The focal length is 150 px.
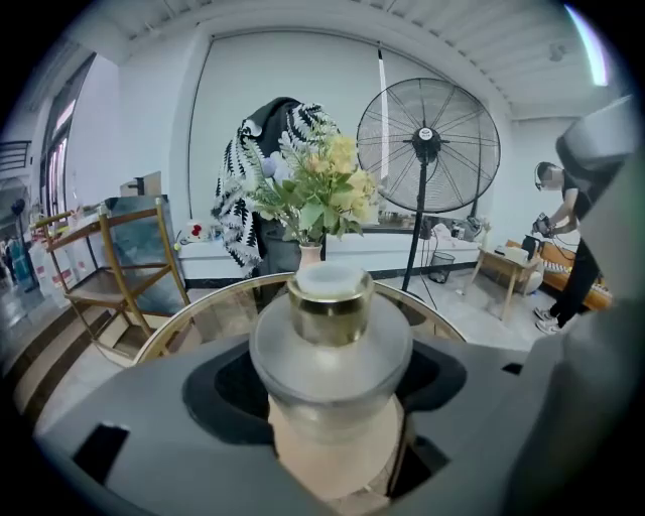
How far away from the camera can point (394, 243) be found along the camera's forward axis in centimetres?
128.6

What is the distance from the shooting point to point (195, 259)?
1006 mm

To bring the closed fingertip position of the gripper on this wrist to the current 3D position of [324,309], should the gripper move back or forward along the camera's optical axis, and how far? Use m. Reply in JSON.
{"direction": "back", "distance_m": 0.055}

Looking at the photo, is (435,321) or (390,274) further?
(390,274)

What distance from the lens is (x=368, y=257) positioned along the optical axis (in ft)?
4.121

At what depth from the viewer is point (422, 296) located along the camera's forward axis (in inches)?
42.76

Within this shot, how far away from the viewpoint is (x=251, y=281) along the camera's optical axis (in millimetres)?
404

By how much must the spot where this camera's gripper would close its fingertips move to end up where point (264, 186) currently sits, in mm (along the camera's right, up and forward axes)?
(-104, 168, 116)

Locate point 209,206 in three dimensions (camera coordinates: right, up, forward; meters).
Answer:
(-0.962, 0.430, 1.065)

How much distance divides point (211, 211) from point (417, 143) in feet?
3.478

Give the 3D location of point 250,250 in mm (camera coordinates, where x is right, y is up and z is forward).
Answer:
(-300, 27, 587)

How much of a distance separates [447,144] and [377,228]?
998 mm

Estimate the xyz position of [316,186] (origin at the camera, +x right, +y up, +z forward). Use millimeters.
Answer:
(-9, 89, 183)

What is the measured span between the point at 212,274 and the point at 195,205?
0.621m

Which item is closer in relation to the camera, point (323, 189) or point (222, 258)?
point (323, 189)

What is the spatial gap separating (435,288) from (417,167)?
1.051 metres

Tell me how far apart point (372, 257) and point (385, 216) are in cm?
51.7

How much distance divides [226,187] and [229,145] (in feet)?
0.773

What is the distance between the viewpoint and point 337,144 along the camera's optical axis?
0.167m

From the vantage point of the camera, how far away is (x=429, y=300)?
3.398 feet

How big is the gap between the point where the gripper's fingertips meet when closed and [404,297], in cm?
31.2

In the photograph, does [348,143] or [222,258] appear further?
[222,258]

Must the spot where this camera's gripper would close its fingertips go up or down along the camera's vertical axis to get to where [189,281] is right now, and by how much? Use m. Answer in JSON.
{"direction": "down", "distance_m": 0.158}

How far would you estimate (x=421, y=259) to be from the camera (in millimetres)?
1341

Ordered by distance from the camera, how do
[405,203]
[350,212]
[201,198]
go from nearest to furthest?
[350,212] → [405,203] → [201,198]

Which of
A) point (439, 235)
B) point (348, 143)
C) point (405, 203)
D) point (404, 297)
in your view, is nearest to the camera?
point (348, 143)

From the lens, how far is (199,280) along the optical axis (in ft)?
3.491
